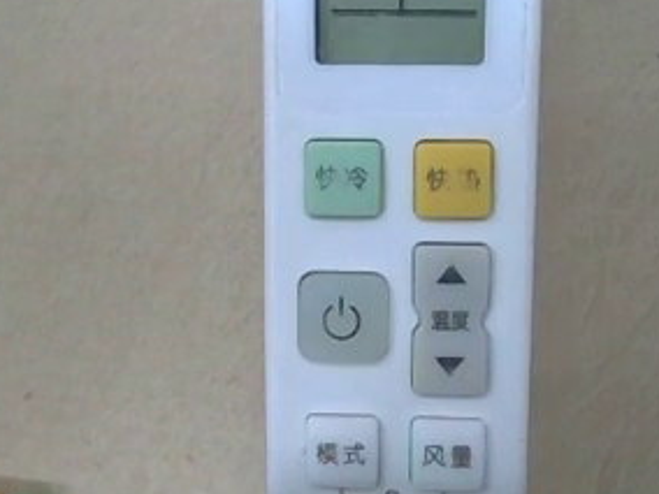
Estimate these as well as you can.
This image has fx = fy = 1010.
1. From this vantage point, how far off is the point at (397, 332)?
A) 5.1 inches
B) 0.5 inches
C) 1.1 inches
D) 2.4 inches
A
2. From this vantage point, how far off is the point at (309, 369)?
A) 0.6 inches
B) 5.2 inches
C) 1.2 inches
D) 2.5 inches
B
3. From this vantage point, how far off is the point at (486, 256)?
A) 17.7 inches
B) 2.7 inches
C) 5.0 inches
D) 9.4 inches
C
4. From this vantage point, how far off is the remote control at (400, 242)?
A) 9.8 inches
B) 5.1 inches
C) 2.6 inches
B
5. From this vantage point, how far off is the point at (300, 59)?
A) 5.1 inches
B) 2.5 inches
A
